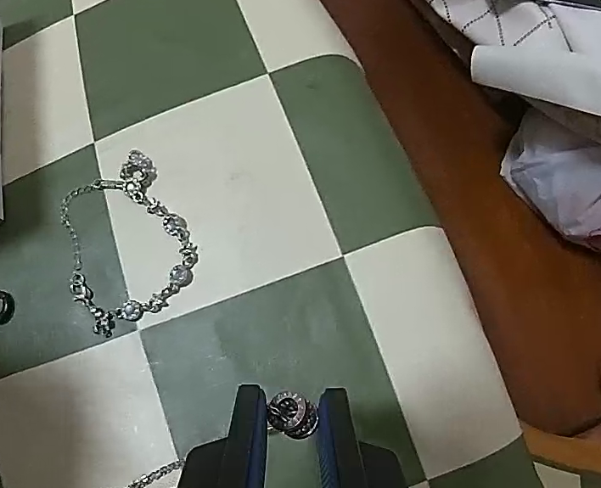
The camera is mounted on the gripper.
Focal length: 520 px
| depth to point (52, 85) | 212 millimeters |
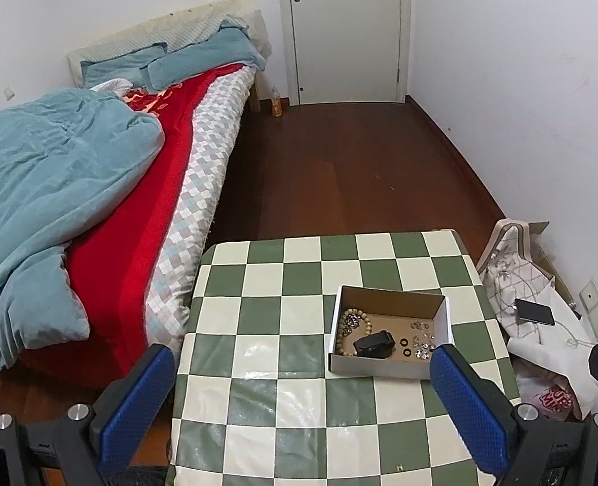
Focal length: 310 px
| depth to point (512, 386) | 397 millimeters |
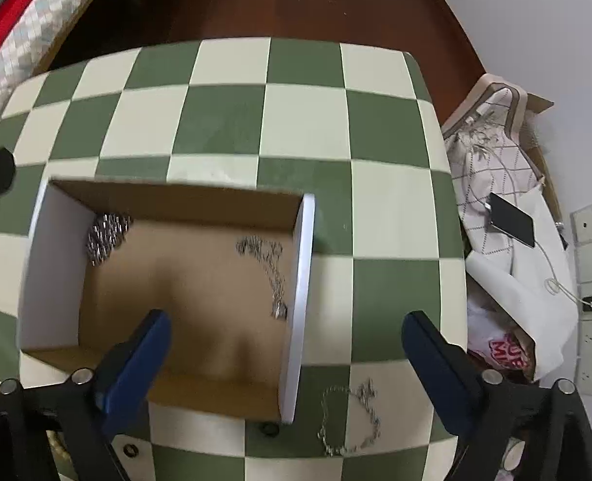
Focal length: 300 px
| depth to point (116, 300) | 203 millimeters |
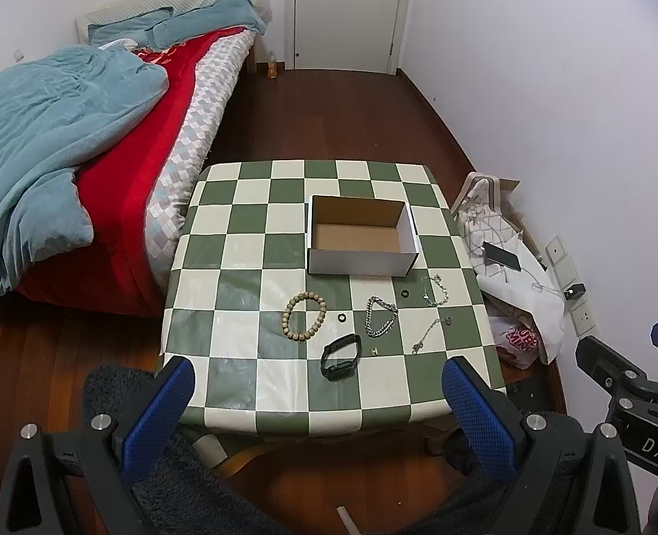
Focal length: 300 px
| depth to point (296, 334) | 453 millimeters |
